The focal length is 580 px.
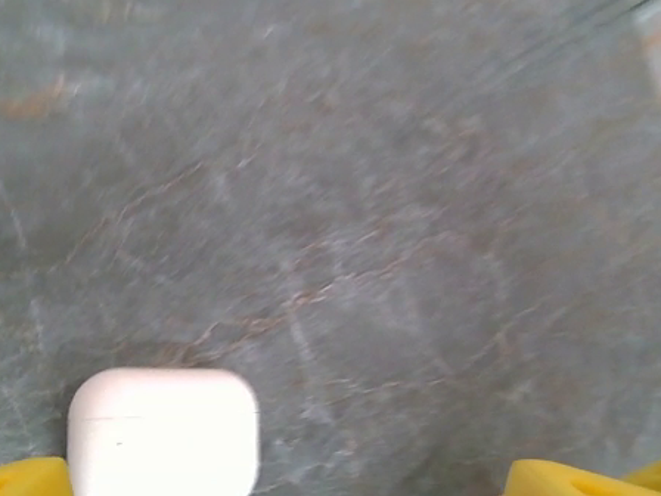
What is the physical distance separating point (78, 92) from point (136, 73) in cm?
2.6

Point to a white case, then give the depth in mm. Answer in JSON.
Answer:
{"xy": [164, 446], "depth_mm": 160}

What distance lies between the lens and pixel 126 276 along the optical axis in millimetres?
188

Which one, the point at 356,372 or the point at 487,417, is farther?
the point at 487,417

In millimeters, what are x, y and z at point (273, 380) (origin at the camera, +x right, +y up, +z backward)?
(-21, -49, -215)

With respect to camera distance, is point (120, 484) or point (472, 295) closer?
point (120, 484)

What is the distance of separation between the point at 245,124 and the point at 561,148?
0.273 m

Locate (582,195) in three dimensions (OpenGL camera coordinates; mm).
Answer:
(177, 37, -428)

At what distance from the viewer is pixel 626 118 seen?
20.70 inches

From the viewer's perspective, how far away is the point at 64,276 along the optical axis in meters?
0.174

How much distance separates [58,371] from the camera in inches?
6.49

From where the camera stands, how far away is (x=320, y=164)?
264mm

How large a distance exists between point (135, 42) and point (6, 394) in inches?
5.35

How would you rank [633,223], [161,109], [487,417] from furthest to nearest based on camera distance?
1. [633,223]
2. [487,417]
3. [161,109]

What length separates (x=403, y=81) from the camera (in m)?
0.324

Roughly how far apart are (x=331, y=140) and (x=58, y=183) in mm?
130

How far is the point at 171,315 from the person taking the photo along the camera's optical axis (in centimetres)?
19.5

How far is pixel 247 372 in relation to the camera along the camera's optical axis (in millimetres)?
208
